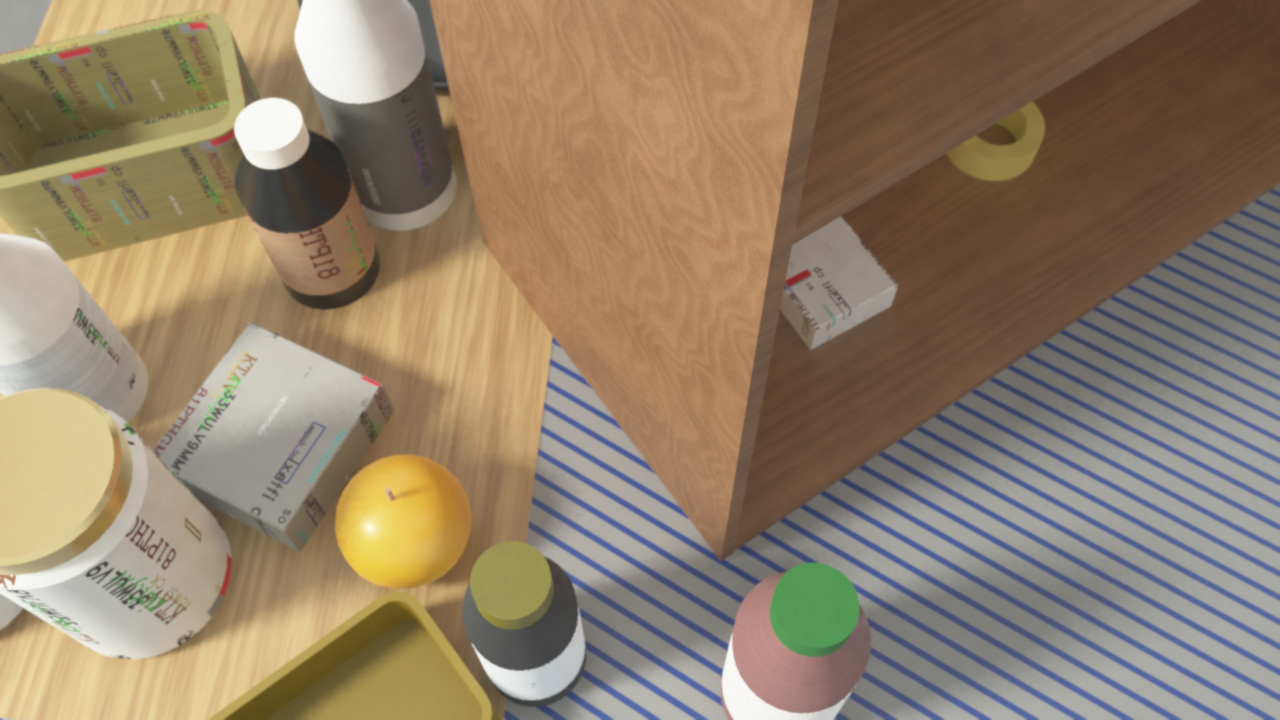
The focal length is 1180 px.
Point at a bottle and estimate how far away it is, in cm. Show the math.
Position in the image: (525, 624)
Opposite edges: (468, 635), (579, 613)
Size in pixels = √((579 − 468)² + (635 − 613)²) = 113 px
Actual size ≈ 4.4 cm
Distance from the camera = focal length × actual size / size in pixels = 1180 × 4.4 / 113 = 45.9 cm
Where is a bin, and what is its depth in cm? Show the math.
Position in the image: (117, 111)
Opposite edges: (102, 31), (149, 239)
Size in pixels = √((149 − 102)² + (239 − 31)²) = 213 px
Actual size ≈ 11.1 cm
Distance from the camera = focal length × actual size / size in pixels = 1180 × 11.1 / 213 = 61.5 cm
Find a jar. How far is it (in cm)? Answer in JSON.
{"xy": [102, 529], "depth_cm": 44.0}
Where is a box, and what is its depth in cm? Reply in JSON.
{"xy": [833, 284], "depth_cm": 59.4}
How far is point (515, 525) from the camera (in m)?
0.566
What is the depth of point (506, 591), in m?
0.435
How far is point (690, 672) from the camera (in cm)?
53.3
